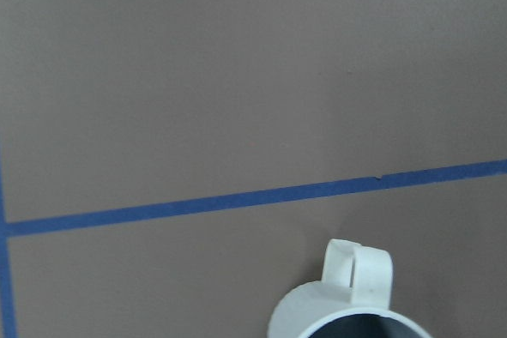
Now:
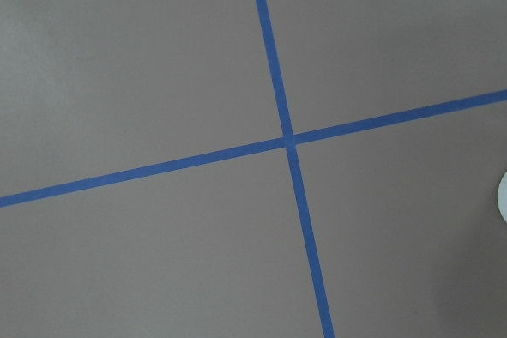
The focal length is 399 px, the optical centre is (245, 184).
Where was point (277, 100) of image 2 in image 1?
out of view
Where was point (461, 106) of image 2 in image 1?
[232, 204]
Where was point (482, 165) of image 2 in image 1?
[253, 287]
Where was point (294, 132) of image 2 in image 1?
[7, 220]
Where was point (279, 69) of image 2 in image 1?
out of view
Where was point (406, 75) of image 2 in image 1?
[163, 156]
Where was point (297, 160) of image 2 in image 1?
[7, 260]
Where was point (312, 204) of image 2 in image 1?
[22, 323]
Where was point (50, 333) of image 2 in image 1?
out of view
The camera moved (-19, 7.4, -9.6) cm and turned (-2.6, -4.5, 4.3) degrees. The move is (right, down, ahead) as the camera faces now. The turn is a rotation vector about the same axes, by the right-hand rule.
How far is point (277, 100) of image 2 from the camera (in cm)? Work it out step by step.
Match in image 1: out of view, so can't triangulate
Depth by eye ≈ 39.0 cm
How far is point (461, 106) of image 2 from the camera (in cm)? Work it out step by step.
Match in image 1: (232, 204)
Lens distortion: small
Corrected for the turn = (232, 204) rotated by (2.6, 4.5, -4.3) degrees = (264, 186)
Disparity in x = 264 − 461 = -197 px
Pixels from centre = 264 − 245 = 19 px
Depth = (focal length × move right − pixels from centre × move ahead) ÷ disparity = (399 × (-19) − 19 × (-9.6)) ÷ (-197) = (-7581 − (-182.4)) ÷ (-197) = -7398.6 ÷ (-197) = 37.6 cm
